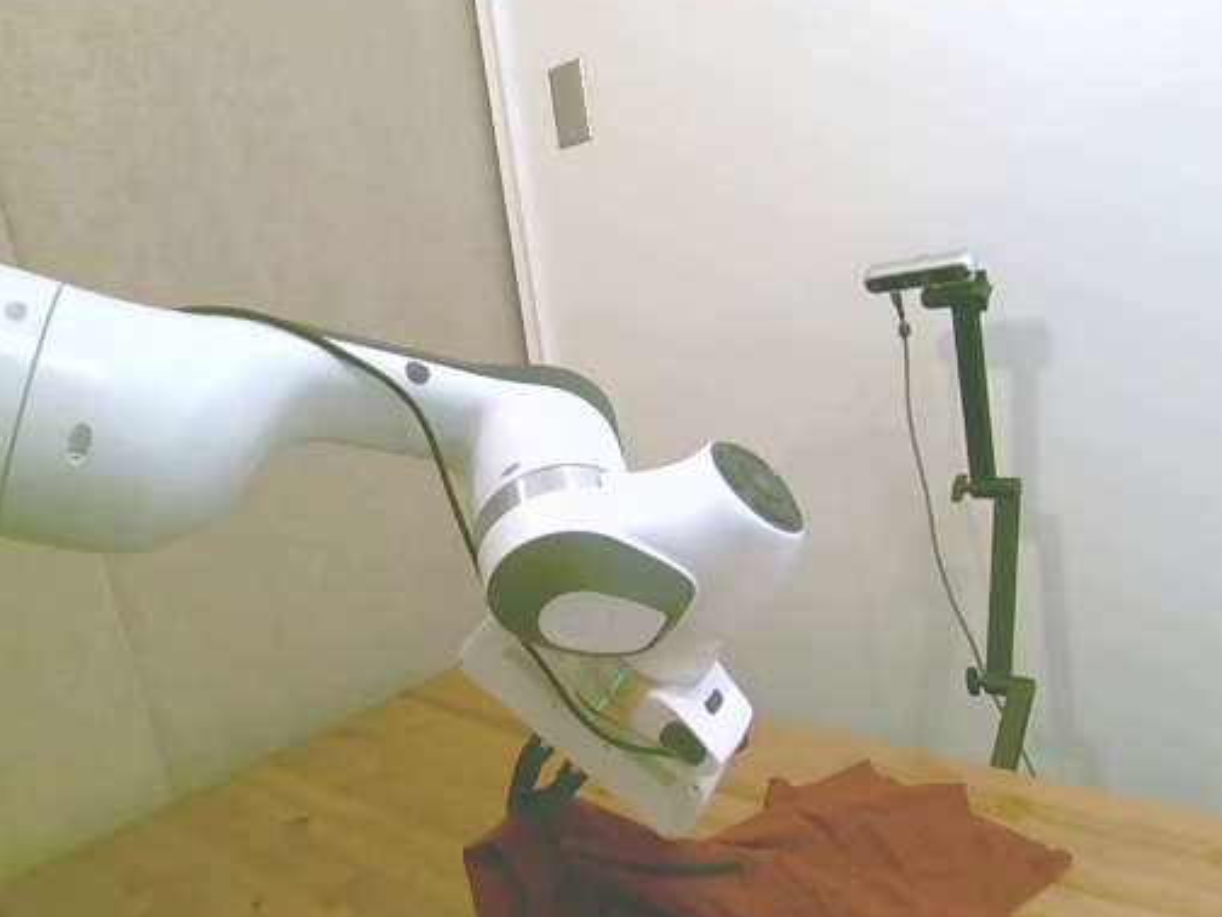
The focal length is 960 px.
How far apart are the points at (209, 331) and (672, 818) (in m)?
0.41
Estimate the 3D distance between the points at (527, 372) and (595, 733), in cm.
24.2
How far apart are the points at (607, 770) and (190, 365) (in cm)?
37.6
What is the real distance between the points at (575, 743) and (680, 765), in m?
0.08
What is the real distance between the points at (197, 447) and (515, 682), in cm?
30.8
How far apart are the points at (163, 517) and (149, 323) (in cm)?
8.0
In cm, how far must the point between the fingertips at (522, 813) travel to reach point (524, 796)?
3.2
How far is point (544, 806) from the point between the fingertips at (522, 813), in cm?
3.9
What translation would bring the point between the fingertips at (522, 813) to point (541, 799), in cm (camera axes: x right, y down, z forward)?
1.7, -1.9, -3.2
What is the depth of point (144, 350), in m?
0.38
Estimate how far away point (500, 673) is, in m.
0.66
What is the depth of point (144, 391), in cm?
37.7
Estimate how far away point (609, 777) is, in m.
0.65
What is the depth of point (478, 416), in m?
0.55
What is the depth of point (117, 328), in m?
0.38
